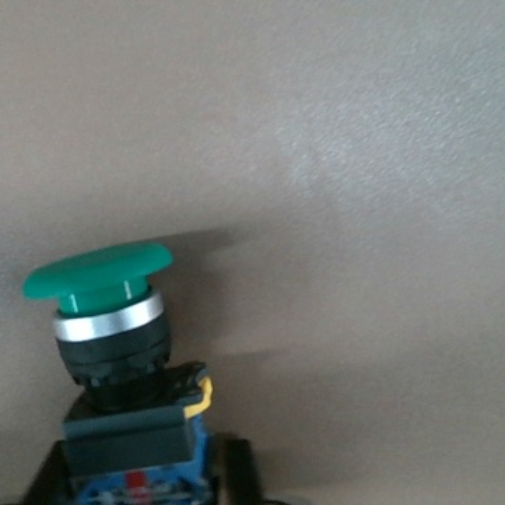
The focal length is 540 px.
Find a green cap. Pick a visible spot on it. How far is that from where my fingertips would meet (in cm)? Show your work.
Where the fingertips would meet: pixel (152, 468), depth ≈ 16.4 cm
Green cap: pixel (98, 276), depth ≈ 13.1 cm
Forward = object depth − fingertip depth = 13.1 − 16.4 = -3.3 cm
Right of the fingertips ≈ -1.1 cm
Down from the fingertips ≈ -5.8 cm
Distance = √(forward² + right² + down²) = √((-3.3)² + (-1.1)² + (-5.8)²) = 6.8 cm
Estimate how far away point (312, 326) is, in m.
0.155
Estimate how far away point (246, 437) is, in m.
0.161
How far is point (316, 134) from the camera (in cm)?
14.8
